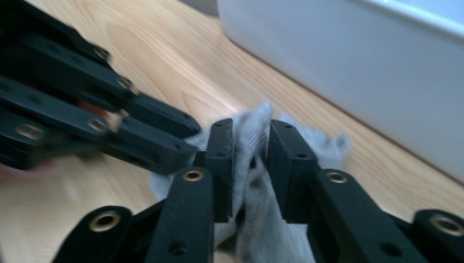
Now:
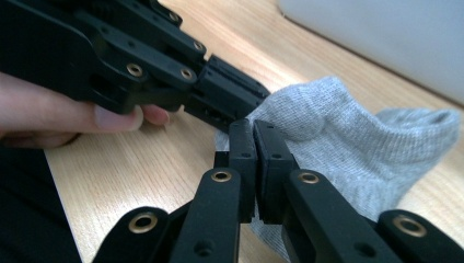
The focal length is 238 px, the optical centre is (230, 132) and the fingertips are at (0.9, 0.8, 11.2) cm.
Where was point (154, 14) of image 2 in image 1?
[76, 55]
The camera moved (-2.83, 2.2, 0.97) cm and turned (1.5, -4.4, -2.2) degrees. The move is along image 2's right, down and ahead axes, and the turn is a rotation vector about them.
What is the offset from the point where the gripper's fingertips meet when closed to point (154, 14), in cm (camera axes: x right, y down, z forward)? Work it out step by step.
Match in image 1: (76, 55)
Lens distortion: small
With the camera's turn undone = (76, 55) rotated by (-1.5, 4.4, 2.2) degrees = (105, 60)
Disparity in x = 105 - 154 = -49 px
Pixels from centre = 105 - 230 = -125 px
Depth = (focal length * move right - pixels from centre * move ahead) / disparity = (238 * (-2.83) - (-125) * 0.97) / (-49) = (-673.54 - (-121.25)) / (-49) = -552.29 / (-49) = 11.3 cm
Right of the camera = (x - centre x) * depth / focal length = (154 - 230) * 11.3 / 238 = -3.6 cm
Down from the camera = (y - centre y) * depth / focal length = (14 - 132) * 11.3 / 238 = -5.6 cm
Offset = (right, down, depth) - fingertips = (-3.6, -5.6, 11.3) - (0.9, 0.8, 11.2) = (-4.5, -6.4, 0.1) cm
Between the fingers? no
